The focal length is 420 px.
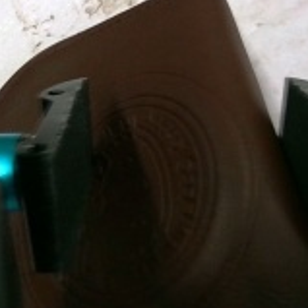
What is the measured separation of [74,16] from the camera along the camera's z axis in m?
0.167

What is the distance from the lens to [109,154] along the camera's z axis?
4.44 inches

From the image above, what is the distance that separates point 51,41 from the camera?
0.164m

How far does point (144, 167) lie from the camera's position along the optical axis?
0.106 metres

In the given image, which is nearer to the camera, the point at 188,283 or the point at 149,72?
the point at 188,283

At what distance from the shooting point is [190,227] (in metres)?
0.097

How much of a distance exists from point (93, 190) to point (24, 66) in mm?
68

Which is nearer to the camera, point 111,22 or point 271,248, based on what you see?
point 271,248

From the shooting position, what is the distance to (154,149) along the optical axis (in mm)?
107

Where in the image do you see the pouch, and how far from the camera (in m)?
[179, 192], 0.100 m

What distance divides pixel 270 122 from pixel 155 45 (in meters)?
0.041

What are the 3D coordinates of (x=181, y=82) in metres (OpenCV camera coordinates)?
(0.007, -0.019, 0.112)

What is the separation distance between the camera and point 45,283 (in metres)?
0.104

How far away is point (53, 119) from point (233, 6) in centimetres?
9.7

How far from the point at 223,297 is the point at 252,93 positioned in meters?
0.050

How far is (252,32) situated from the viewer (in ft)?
0.484

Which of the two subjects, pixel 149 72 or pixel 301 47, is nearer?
pixel 149 72

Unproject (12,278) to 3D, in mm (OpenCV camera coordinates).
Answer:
(-19, 17, 57)
